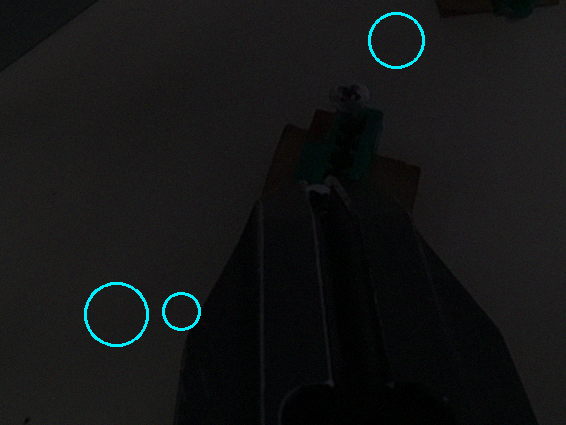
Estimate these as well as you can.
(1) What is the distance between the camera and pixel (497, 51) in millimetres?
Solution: 136 mm.
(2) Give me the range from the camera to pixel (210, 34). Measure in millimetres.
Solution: 137 mm.
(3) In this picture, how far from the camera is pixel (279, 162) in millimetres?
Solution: 126 mm.
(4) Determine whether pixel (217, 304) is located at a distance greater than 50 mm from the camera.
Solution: Yes.
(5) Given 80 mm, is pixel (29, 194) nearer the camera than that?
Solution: No.
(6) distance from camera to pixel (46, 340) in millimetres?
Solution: 113 mm.
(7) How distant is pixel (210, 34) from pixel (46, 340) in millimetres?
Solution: 69 mm.
